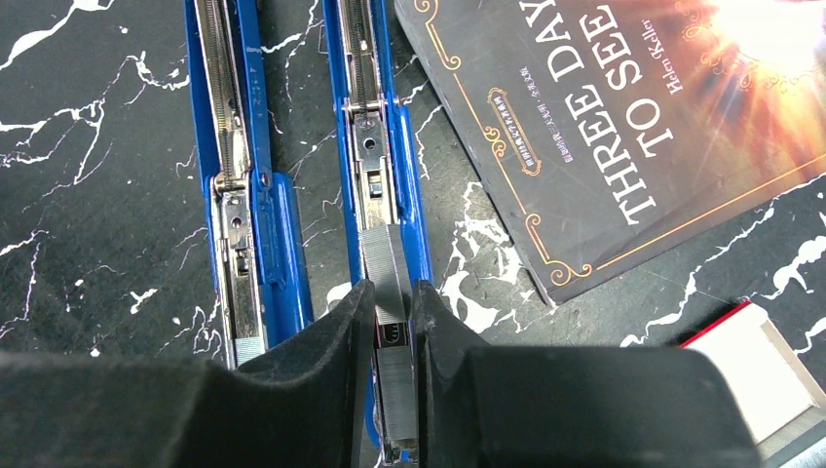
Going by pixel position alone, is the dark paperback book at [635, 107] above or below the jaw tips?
Above
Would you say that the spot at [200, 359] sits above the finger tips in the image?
No
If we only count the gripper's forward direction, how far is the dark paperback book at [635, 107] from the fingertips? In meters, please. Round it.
About 0.07 meters
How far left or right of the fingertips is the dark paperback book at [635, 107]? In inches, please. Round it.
Right: 4 inches
